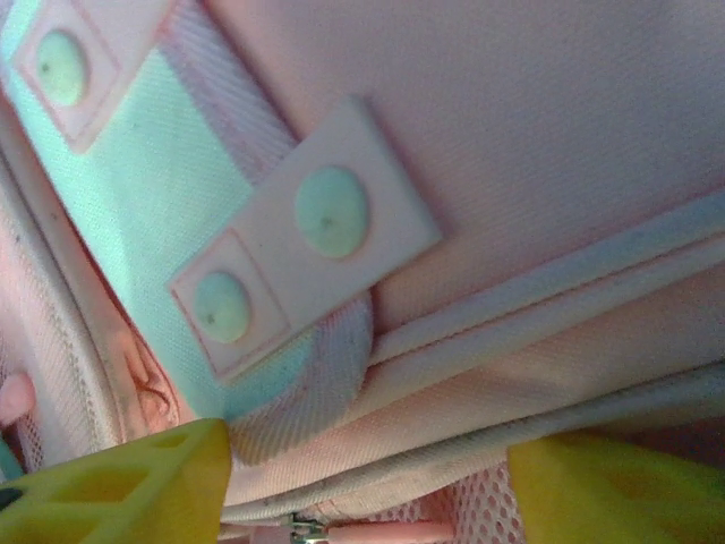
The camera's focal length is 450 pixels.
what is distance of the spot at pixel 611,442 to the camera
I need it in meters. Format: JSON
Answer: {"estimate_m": 0.077}
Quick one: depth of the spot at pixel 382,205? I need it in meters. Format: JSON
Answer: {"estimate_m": 0.069}
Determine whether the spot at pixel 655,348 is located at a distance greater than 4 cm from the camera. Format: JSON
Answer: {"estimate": true}
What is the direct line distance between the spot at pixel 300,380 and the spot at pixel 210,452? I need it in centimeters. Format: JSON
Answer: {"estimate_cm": 2.1}
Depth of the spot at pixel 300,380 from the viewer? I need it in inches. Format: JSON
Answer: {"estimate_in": 3.3}
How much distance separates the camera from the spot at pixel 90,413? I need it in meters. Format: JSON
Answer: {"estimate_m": 0.114}
